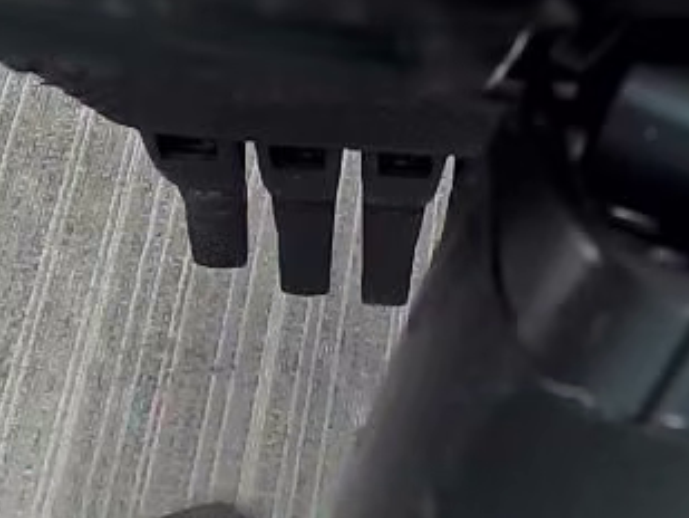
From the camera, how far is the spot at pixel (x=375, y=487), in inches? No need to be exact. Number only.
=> 3
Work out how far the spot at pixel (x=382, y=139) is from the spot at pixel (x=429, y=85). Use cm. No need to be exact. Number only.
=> 3
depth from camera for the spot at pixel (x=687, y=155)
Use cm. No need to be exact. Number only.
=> 5
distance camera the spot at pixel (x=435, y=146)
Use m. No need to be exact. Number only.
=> 0.09
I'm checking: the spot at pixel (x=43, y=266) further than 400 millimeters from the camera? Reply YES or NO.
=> YES
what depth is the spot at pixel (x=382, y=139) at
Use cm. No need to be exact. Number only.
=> 9
